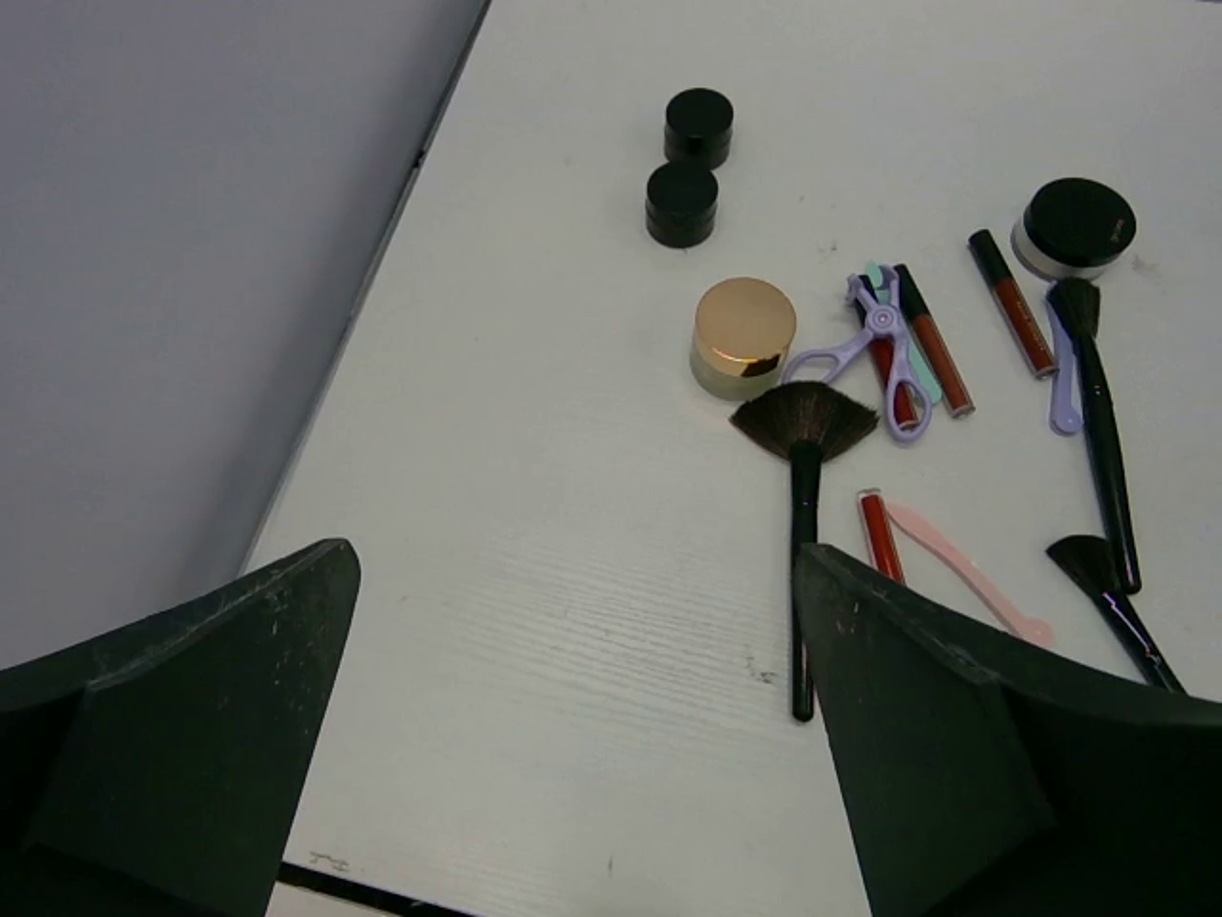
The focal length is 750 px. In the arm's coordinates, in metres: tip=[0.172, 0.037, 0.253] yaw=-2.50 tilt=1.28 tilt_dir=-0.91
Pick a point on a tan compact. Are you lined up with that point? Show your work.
Tan compact: pixel (745, 316)
Going straight down, the gripper lands at: (615, 695)
Gap right in the image ~ 0.073 m
Gap up in the image ~ 0.194 m
Image right, in the arm's axes = (cos(yaw), sin(yaw)) = (cos(-2.50), sin(-2.50)) = (-0.801, -0.598)
Image up, in the arm's axes = (-sin(yaw), cos(yaw)) = (0.598, -0.801)
Move = gap right * image right + gap up * image up = 0.073 * (-0.801, -0.598) + 0.194 * (0.598, -0.801) = (0.058, -0.199) m
New position = tip + move = (0.172, 0.037) + (0.058, -0.199) = (0.230, -0.162) m
Distance to move = sqrt(0.058**2 + (-0.199)**2) = 0.207 m
Lined up (within 0.02 m)? 0.207 >= 0.02, so no
